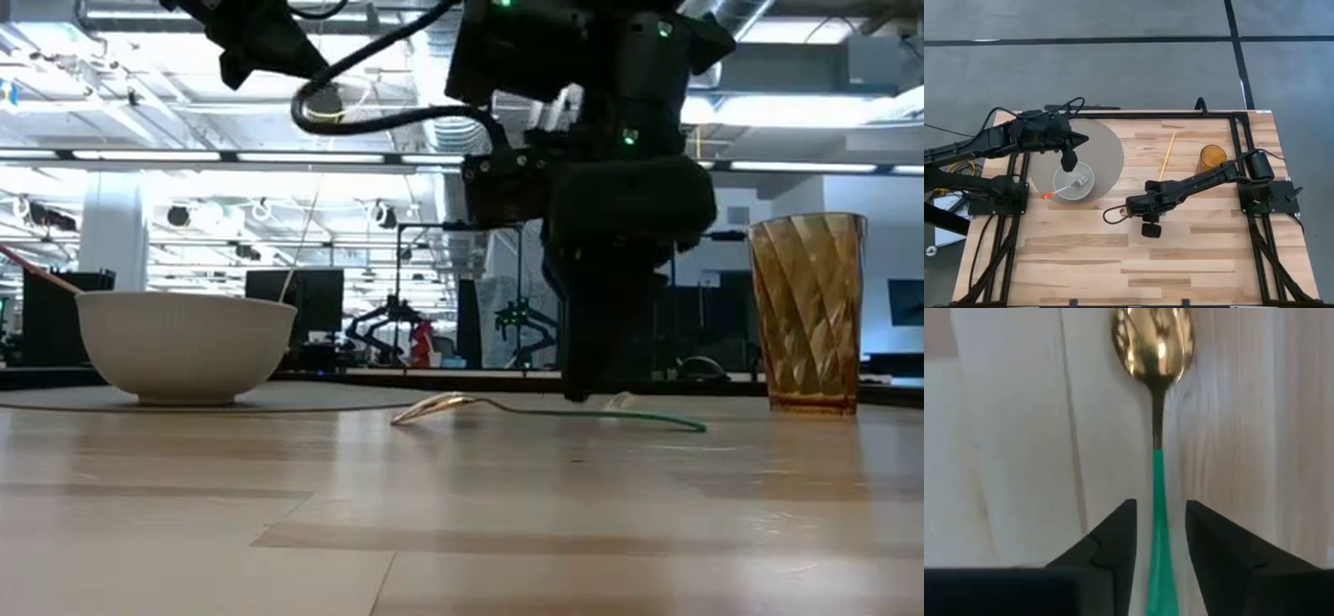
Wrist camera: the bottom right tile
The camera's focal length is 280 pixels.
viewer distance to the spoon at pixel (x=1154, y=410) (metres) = 0.120
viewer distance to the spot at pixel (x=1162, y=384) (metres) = 0.116
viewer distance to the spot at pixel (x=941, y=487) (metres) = 0.123
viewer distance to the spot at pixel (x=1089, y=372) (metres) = 0.117
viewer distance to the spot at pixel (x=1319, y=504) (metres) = 0.129
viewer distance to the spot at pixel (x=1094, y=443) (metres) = 0.122
